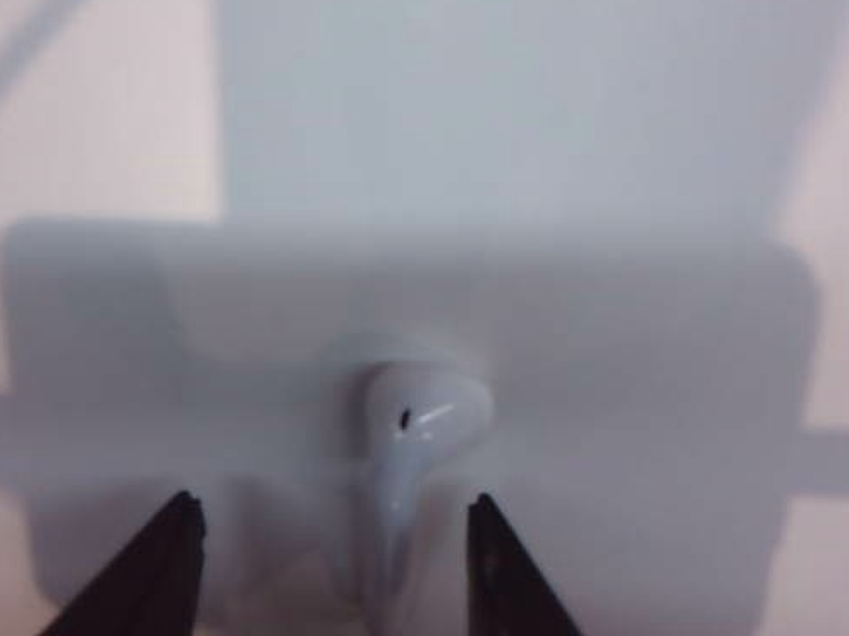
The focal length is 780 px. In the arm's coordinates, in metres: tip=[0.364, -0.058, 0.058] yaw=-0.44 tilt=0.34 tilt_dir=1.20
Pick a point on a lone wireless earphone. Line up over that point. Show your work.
Lone wireless earphone: pixel (404, 464)
Where the gripper would land: (354, 456)
Gap right in the picture ≈ 0.007 m
Gap up in the picture ≈ 0.001 m
Picture right, in the arm's axes = (cos(yaw), sin(yaw)) = (cos(-0.44), sin(-0.44)) = (0.905, -0.426)
Picture up, in the arm's axes = (-sin(yaw), cos(yaw)) = (0.426, 0.905)
Move = gap right * picture right + gap up * picture up = 0.007 * (0.905, -0.426) + 0.001 * (0.426, 0.905) = (0.007, -0.002) m
Goal = tip + move = (0.364, -0.058) + (0.007, -0.002) = (0.371, -0.060) m
Length of the move = sqrt(0.007^2 + (-0.002)^2) = 0.007 m
Lined up already (within 0.02 m)? 0.007 < 0.02, so yes
